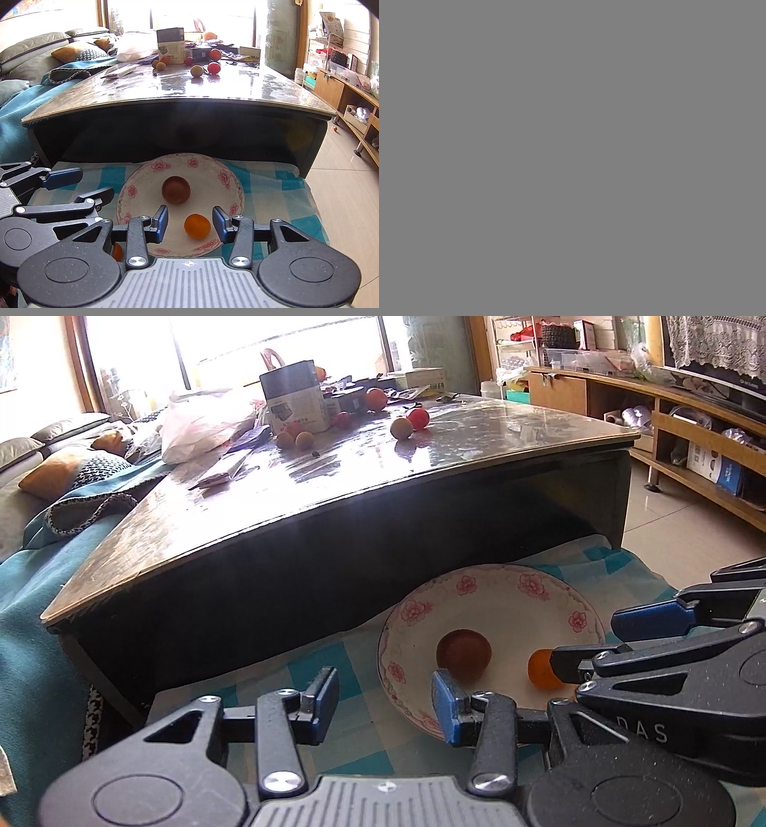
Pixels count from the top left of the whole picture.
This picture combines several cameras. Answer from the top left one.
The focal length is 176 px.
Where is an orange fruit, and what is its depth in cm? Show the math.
Location: (197, 225)
Opposite edges: (185, 219), (208, 234)
Apparent size = sqrt((208 - 185)^2 + (234 - 219)^2) = 27 px
True size: about 3.5 cm
Depth = focal length * true size / apparent size = 176 * 3.5 / 27 = 22.8 cm
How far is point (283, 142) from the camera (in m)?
0.279
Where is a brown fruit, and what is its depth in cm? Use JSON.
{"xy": [176, 190], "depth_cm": 24.9}
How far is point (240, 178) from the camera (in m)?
0.285
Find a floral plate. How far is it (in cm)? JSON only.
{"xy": [231, 187], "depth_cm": 26.0}
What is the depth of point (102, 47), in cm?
123.8
